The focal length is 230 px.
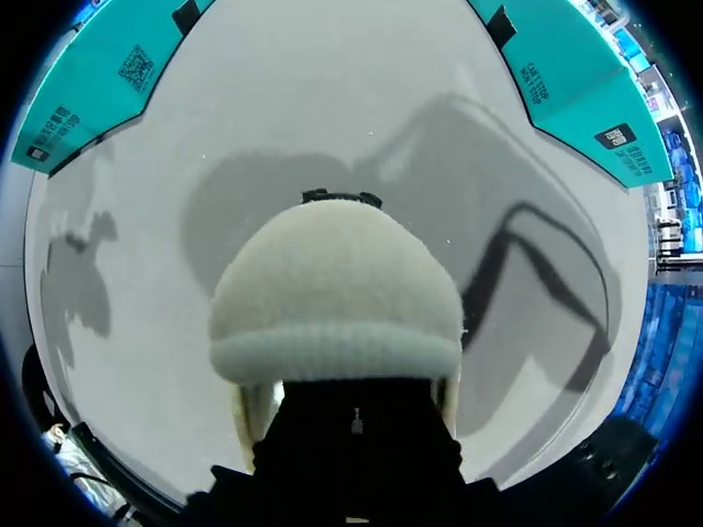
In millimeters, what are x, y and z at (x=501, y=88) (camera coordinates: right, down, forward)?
(150, -170, 160)

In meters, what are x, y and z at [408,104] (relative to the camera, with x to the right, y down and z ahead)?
(0.039, -0.113, 0.150)

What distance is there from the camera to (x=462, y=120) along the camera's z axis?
0.505 ft

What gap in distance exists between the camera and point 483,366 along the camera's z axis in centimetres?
15.2

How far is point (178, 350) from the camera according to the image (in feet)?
0.426

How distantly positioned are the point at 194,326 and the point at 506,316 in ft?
0.783

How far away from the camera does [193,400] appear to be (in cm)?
12.9

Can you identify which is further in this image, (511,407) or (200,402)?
(511,407)

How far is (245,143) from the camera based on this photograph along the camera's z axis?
138 millimetres

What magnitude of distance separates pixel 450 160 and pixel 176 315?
0.769 ft

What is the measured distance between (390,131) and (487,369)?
0.201 meters

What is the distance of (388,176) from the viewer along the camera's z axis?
147mm

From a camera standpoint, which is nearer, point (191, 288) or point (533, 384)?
point (191, 288)

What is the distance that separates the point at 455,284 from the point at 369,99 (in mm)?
149

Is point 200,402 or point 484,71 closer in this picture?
point 200,402

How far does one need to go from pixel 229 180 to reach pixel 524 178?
237 mm

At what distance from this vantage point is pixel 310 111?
143mm

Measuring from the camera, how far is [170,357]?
129 mm

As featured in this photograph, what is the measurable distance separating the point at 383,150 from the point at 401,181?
0.025m

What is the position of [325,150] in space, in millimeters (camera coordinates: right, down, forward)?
(-20, -68, 143)

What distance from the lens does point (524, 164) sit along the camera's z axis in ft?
0.523
